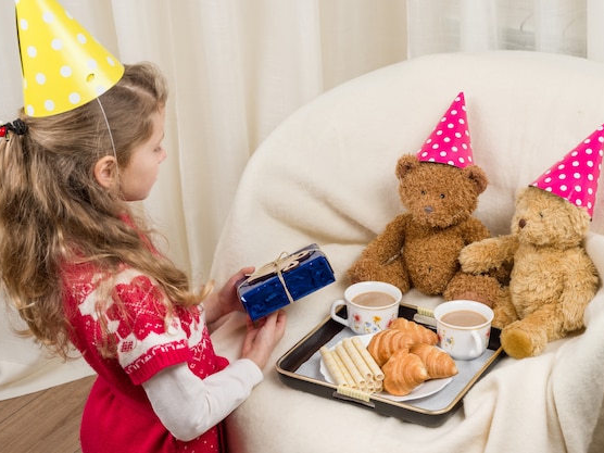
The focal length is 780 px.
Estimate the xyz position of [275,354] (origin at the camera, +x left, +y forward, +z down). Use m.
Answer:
(0.04, 1.22, 0.20)

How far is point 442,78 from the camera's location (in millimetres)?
1391

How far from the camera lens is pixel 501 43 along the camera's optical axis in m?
1.56

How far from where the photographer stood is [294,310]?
1.31 meters

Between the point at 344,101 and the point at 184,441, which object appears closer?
the point at 184,441

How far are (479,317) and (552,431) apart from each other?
0.82ft

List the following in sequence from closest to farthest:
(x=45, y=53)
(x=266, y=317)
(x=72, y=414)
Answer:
1. (x=45, y=53)
2. (x=266, y=317)
3. (x=72, y=414)

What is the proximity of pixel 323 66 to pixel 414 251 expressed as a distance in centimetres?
62

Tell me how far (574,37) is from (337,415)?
86cm

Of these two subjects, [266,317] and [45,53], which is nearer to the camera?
[45,53]

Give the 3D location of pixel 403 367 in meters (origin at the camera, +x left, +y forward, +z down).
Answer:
(-0.14, 1.06, 0.19)

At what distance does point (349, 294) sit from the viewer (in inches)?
50.1

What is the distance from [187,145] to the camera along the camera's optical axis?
1.84 metres

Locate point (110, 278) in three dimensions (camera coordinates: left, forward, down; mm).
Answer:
(249, 1012, 68)

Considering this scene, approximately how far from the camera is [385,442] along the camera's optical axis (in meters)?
0.99

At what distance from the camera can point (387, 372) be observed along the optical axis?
1071 millimetres

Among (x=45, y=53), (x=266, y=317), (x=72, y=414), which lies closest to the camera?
(x=45, y=53)

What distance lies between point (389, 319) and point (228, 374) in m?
0.27

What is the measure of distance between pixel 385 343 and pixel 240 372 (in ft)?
0.70

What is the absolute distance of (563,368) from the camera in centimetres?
96

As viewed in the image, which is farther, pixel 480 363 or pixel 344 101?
pixel 344 101

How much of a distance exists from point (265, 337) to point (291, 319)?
0.29 ft

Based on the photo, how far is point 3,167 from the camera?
1035 mm
